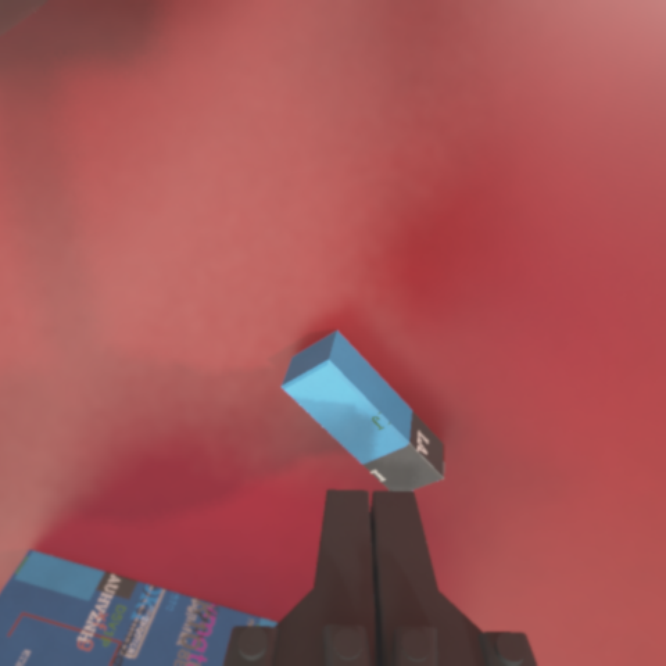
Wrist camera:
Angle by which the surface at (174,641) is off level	90°
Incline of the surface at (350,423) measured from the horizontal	0°
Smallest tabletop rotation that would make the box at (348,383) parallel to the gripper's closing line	48°
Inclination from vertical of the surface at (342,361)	1°
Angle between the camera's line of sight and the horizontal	53°
